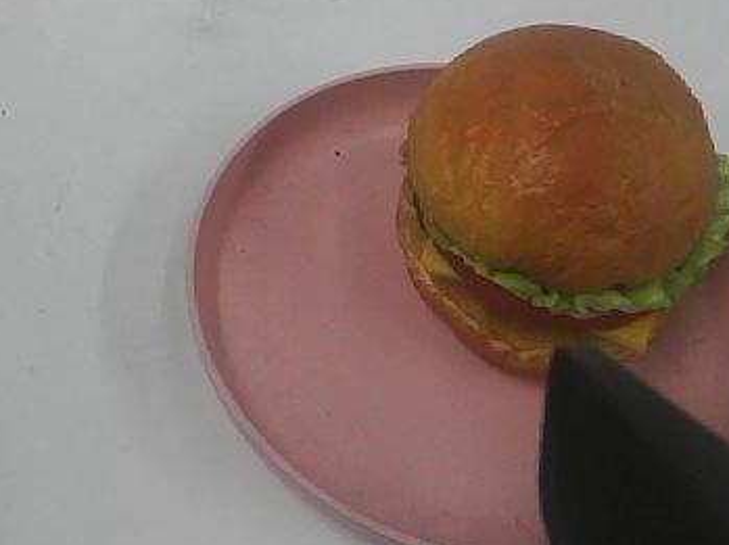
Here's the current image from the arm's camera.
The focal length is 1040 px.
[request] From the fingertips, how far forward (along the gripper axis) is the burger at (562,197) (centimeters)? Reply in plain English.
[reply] The fingertips would draw level with the burger at (562,197) after a forward move of 18.5cm.
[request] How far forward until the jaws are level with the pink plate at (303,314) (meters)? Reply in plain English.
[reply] The forward offset of the pink plate at (303,314) from the gripper's fingertips along the gripper's pointing direction is 0.244m.
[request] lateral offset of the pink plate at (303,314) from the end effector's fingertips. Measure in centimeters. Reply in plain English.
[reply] To be in line with the pink plate at (303,314), the fingertips should slide 2.5cm right.
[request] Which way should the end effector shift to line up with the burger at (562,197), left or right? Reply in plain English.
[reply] Relative to the gripper, the burger at (562,197) is on the right.
